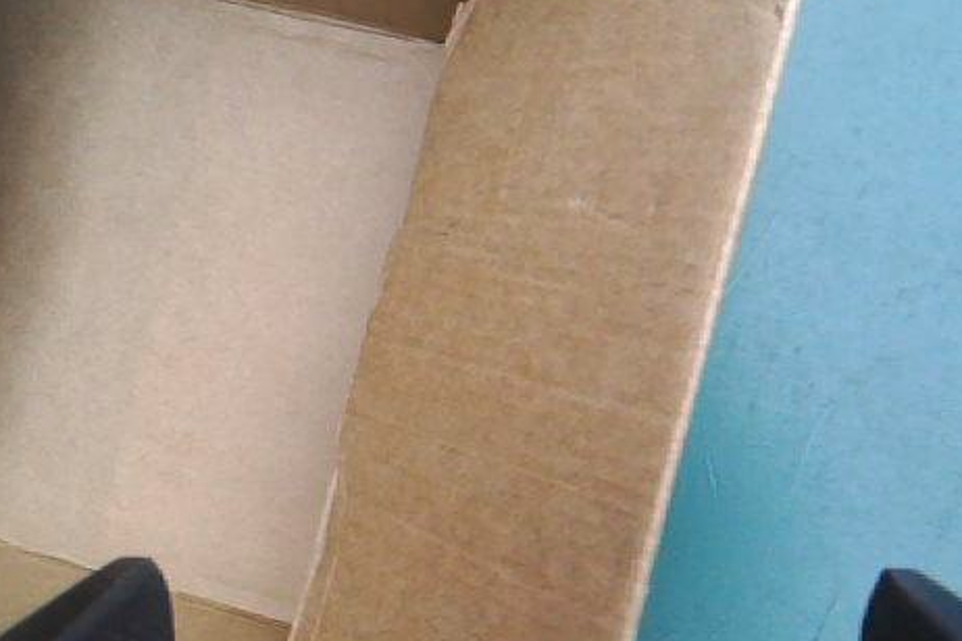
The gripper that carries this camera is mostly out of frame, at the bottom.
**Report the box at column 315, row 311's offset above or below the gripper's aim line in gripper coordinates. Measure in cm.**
2.0 down

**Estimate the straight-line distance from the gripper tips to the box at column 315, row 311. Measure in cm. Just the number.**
20.0

